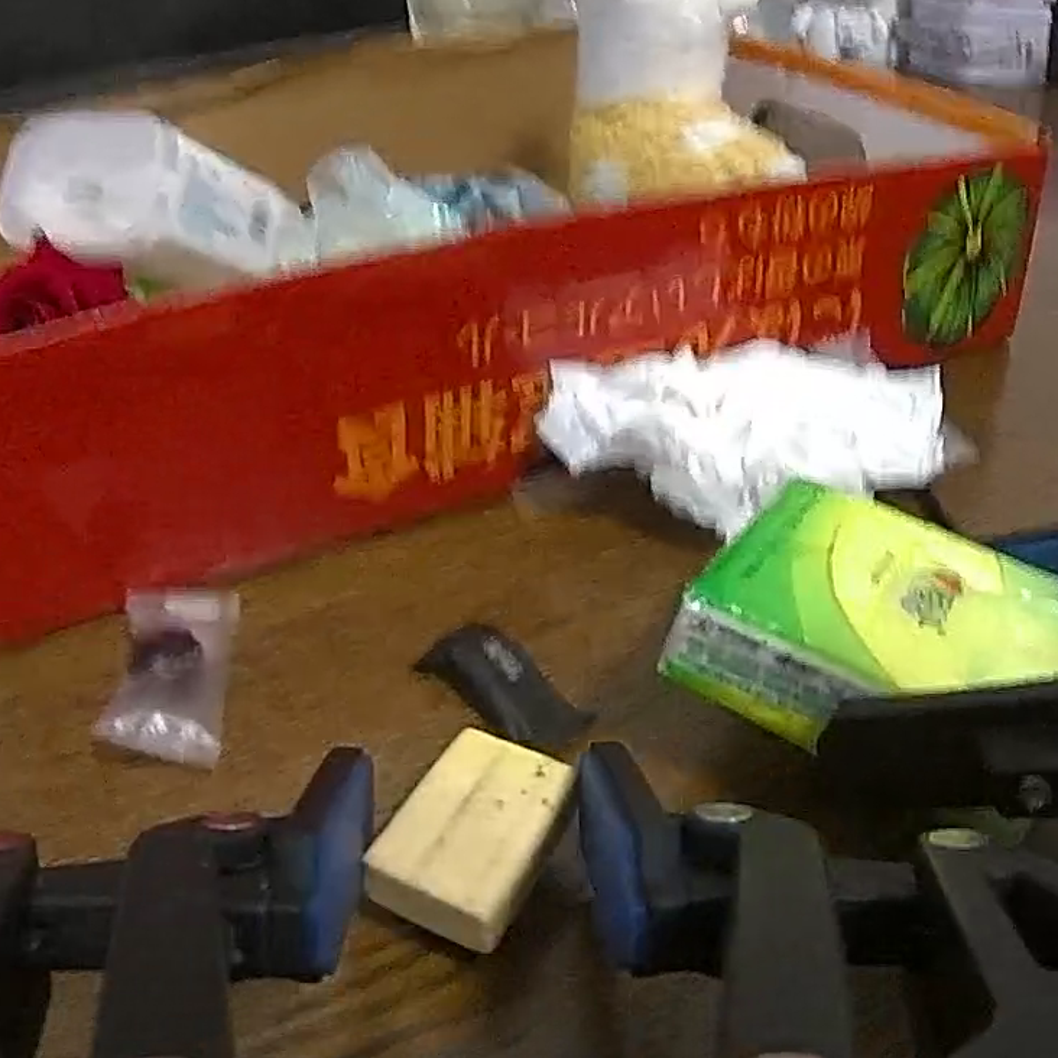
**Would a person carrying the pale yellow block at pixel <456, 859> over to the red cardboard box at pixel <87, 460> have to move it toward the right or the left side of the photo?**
Left.

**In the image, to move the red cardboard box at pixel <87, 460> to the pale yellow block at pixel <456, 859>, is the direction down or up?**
Down.

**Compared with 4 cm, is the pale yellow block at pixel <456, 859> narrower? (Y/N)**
Y.

